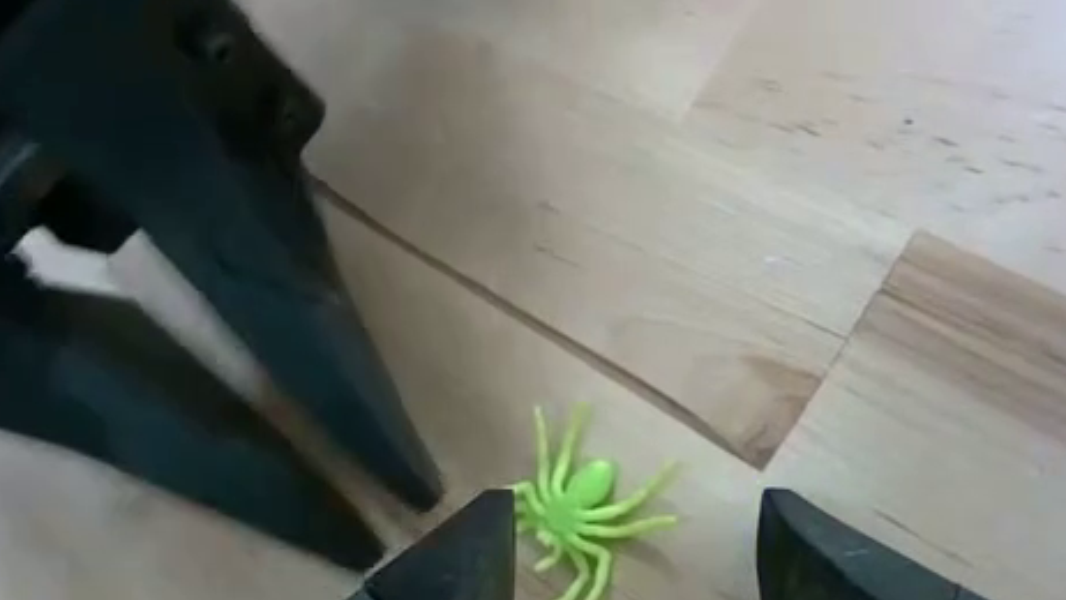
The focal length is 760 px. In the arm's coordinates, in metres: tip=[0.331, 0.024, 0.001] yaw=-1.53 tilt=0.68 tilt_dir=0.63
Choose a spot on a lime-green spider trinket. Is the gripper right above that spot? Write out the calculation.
Lime-green spider trinket: pixel (582, 515)
Where the gripper would land: (676, 538)
Error right in the image ≈ -0.016 m
Error up in the image ≈ 0.004 m
Image right, in the arm's axes = (cos(yaw), sin(yaw)) = (cos(-1.53), sin(-1.53)) = (0.041, -0.999)
Image up, in the arm's axes = (-sin(yaw), cos(yaw)) = (0.999, 0.041)
Move = error right × image right + error up × image up = -0.016 × (0.041, -0.999) + 0.004 × (0.999, 0.041) = (0.003, 0.016) m
Target = tip + move = (0.331, 0.024) + (0.003, 0.016) = (0.334, 0.040) m
Distance to move = √(0.003² + 0.016²) = 0.016 m
Lined up (within 0.02 m)? 0.016 < 0.02, so yes
